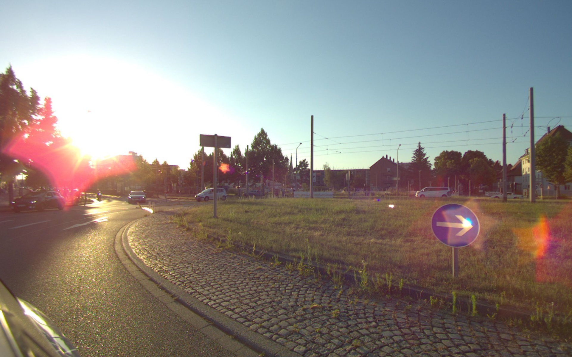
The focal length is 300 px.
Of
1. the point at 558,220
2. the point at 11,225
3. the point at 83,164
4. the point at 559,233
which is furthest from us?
the point at 83,164

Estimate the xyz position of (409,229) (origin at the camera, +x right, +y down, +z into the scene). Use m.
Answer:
(3.20, 1.28, 7.46)

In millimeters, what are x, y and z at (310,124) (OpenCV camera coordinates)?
(3026, -5283, 30664)

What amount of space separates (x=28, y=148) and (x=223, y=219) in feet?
84.7

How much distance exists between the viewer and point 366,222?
909 centimetres

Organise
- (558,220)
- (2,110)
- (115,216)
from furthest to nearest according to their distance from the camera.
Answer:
(2,110) > (115,216) > (558,220)

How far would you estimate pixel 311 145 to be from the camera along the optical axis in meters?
30.6

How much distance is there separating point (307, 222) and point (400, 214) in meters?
4.74

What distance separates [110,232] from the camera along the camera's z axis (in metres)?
9.85

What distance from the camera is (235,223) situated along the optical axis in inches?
357

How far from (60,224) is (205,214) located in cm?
612

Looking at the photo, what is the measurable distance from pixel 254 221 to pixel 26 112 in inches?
1152

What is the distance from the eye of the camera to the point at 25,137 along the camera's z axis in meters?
27.1

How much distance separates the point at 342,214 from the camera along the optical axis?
12031 millimetres

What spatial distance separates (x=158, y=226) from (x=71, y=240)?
2.67 m

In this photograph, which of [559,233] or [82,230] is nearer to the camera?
[559,233]

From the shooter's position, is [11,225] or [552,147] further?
[552,147]

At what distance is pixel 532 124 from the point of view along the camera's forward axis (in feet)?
71.6

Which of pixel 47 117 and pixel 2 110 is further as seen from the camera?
pixel 47 117

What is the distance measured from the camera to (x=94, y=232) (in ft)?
32.3

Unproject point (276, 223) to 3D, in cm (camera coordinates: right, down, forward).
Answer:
(-17, 142, 938)

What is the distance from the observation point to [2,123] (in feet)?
82.5

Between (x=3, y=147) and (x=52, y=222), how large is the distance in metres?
18.8
